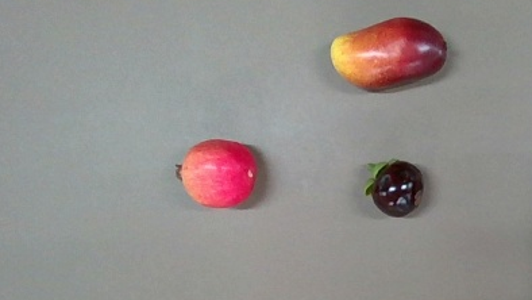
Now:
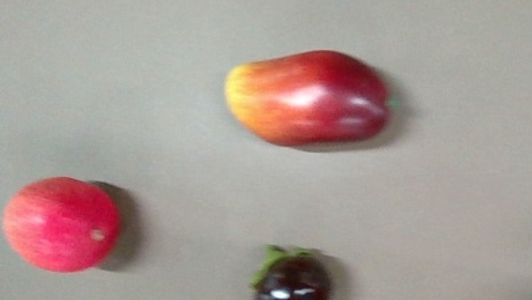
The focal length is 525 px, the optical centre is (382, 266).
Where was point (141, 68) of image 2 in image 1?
[254, 54]
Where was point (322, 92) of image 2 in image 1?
[403, 44]
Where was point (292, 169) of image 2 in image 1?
[376, 107]
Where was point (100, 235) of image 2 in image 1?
[251, 174]
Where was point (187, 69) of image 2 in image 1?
[289, 50]
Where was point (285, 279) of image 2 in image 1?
[392, 178]
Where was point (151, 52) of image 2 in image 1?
[261, 41]
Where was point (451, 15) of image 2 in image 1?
out of view
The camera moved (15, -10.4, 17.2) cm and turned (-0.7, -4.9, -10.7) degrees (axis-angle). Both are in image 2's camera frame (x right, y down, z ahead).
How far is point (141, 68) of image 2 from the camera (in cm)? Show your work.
Same point in image 1: (254, 54)
Lens distortion: small
With the camera's turn undone = (254, 54) rotated by (0.7, 4.9, 10.7) degrees = (341, 34)
Disparity in x = 341 - 141 = 200 px
Pixels from centre = 341 - 382 = -41 px
Depth = (focal length * move right - pixels from centre * move ahead) / disparity = (525 * 15 - (-41) * 17.2) / 200 = (7875 - (-705.2)) / 200 = 8580.2 / 200 = 42.9 cm
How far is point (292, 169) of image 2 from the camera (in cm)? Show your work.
Same point in image 1: (376, 107)
Lens distortion: small
With the camera's turn undone = (376, 107) rotated by (0.7, 4.9, 10.7) degrees = (451, 105)
Disparity in x = 451 - 292 = 159 px
Pixels from centre = 451 - 382 = 69 px
Depth = (focal length * move right - pixels from centre * move ahead) / disparity = (525 * 15 - 69 * 17.2) / 159 = (7875 - 1186.8) / 159 = 6688.2 / 159 = 42.1 cm
